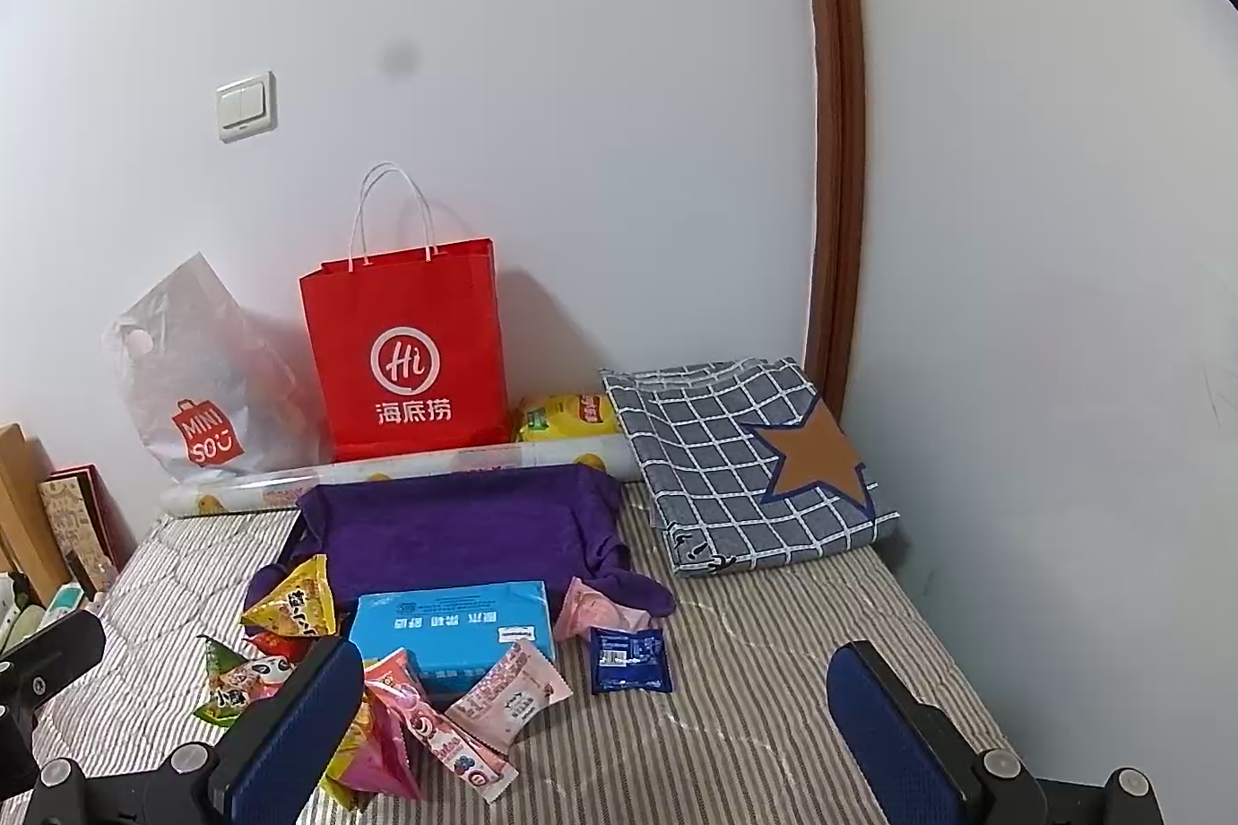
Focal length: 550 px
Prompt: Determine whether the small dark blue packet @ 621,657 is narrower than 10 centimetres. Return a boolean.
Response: True

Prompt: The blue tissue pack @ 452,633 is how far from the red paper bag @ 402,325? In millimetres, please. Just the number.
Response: 367

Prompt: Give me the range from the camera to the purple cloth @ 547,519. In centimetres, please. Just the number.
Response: 58.3

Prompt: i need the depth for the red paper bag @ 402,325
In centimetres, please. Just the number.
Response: 57.8

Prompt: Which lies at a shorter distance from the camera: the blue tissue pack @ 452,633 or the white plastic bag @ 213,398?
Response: blue tissue pack

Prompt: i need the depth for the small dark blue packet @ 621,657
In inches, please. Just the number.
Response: 15.9

